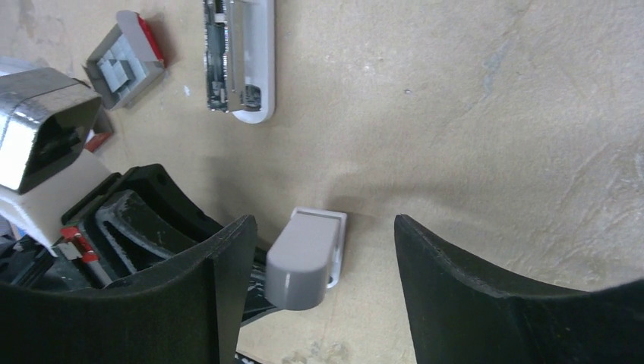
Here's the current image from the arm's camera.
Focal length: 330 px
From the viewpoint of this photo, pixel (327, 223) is 16.0 centimeters away.
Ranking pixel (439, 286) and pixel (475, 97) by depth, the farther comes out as pixel (475, 97).
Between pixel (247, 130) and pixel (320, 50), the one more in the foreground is pixel (320, 50).
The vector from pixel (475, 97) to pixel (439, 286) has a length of 8.8 centimeters.
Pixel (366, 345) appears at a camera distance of 21.7 centimeters.
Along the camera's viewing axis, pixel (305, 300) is 13.6 centimeters out.
